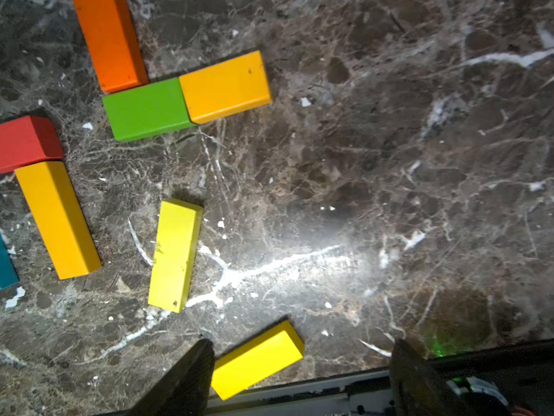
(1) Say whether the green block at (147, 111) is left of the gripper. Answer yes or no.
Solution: yes
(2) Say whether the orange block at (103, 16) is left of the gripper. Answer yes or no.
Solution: yes
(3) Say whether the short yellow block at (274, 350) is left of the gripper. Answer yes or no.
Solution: yes
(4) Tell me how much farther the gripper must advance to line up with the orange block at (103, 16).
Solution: 14 cm
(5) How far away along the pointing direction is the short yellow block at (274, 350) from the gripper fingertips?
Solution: 7 cm
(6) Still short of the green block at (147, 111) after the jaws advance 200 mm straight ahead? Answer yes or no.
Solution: no
